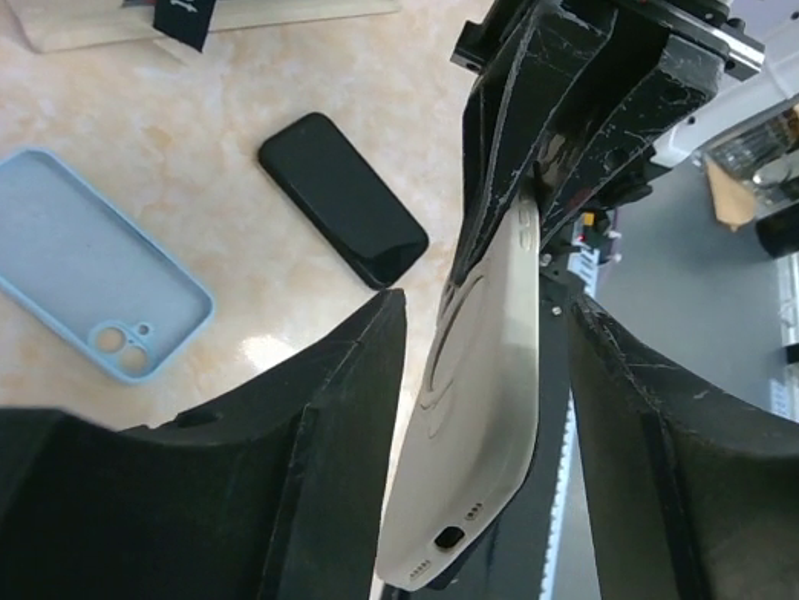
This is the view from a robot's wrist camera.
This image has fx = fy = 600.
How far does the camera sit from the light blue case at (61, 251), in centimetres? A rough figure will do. 36 centimetres.
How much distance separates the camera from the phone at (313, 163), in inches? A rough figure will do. 19 inches.
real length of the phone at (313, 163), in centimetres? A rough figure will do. 15 centimetres.
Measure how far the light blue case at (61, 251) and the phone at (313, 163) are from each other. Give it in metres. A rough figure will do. 0.18 metres.
